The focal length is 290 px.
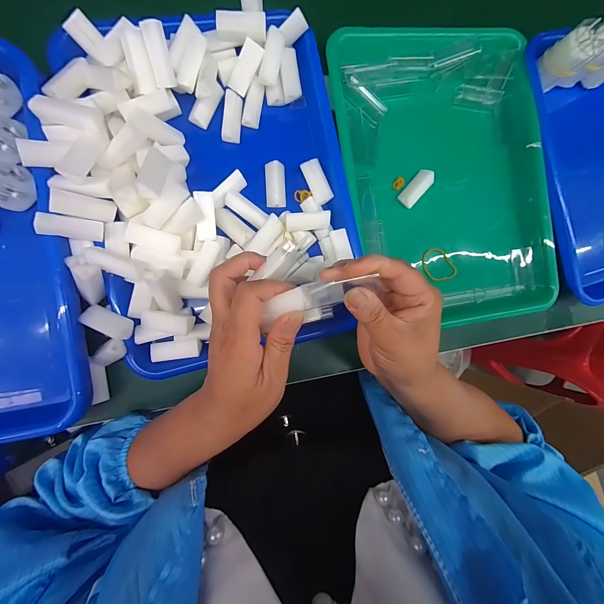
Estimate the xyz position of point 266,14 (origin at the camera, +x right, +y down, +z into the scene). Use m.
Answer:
(-0.035, -0.280, 0.277)

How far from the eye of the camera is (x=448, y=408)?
0.895 feet

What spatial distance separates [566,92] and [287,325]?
1.716ft

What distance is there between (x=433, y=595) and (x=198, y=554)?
0.131 meters

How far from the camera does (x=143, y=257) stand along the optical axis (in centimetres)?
25.9

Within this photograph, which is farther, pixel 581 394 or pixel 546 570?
pixel 581 394

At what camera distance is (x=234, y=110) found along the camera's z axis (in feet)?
0.972

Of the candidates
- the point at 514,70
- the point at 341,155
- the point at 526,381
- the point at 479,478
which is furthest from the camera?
the point at 526,381

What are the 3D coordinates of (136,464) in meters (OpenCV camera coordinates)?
(-0.139, 0.136, 0.244)

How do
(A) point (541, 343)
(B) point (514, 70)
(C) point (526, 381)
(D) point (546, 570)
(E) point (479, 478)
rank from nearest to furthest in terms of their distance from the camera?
1. (D) point (546, 570)
2. (E) point (479, 478)
3. (B) point (514, 70)
4. (A) point (541, 343)
5. (C) point (526, 381)

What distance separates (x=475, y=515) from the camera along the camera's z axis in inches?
7.52

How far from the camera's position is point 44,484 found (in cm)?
25.1

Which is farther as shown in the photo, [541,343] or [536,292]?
[541,343]

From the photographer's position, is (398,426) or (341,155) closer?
(398,426)

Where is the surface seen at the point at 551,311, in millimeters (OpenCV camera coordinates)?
(330, 11, 388)

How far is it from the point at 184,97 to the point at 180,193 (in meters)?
0.112

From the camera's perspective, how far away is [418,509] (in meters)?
0.191

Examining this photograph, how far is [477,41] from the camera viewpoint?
329mm

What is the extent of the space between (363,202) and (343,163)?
2.03 inches

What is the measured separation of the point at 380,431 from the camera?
0.252 metres

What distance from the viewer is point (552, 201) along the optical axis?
36.4 cm

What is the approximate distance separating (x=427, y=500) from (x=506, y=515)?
0.060 m

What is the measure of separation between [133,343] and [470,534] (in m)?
0.294
